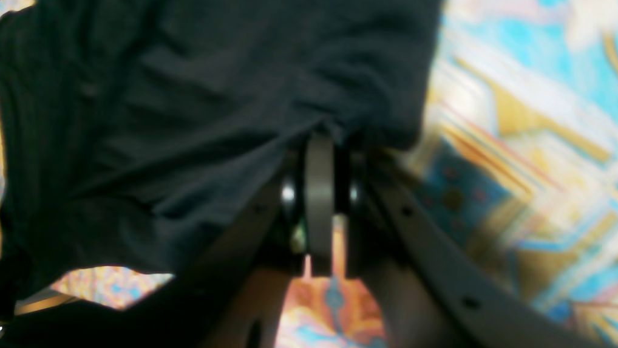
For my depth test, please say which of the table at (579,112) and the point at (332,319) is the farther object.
The point at (332,319).
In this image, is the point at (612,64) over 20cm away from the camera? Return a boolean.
False
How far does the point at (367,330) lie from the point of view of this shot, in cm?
15.2cm.
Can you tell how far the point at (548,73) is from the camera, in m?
0.101m.
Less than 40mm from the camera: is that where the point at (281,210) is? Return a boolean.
False
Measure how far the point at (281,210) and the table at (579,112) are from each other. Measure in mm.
95mm.
